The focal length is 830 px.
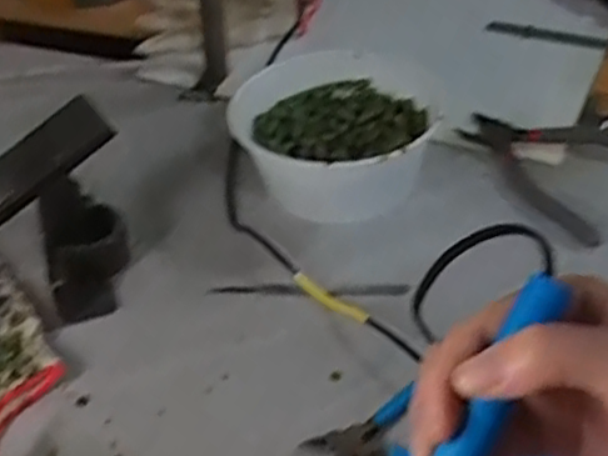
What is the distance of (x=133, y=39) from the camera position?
37.74 inches

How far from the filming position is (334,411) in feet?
1.702

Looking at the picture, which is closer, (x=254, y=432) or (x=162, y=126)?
(x=254, y=432)

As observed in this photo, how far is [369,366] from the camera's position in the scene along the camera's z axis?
0.541m

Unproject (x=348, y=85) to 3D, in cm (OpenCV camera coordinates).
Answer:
(4.0, -12.7, 73.9)

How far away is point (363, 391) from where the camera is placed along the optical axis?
1.732ft

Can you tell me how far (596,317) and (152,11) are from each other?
776 mm

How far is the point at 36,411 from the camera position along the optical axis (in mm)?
541

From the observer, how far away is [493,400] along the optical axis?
278 millimetres

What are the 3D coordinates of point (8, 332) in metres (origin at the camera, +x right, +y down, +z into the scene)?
(-0.206, 0.073, 0.576)

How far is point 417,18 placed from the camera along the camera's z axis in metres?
1.004

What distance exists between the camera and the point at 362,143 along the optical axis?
698mm

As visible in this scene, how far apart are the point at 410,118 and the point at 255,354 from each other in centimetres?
25.9

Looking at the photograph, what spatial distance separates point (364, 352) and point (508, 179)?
24.1 cm

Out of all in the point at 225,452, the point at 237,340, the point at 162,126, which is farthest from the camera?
the point at 162,126

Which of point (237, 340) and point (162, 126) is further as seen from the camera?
point (162, 126)

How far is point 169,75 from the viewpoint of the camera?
0.872 meters

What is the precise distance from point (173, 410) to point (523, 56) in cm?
59.5

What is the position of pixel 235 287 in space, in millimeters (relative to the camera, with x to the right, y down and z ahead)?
(-50, 44, 610)

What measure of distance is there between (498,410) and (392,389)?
248 millimetres

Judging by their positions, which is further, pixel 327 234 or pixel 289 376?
pixel 327 234

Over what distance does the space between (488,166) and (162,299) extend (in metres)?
0.303

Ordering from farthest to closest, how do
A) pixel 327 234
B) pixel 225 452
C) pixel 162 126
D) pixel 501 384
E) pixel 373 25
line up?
pixel 373 25 > pixel 162 126 > pixel 327 234 > pixel 225 452 > pixel 501 384
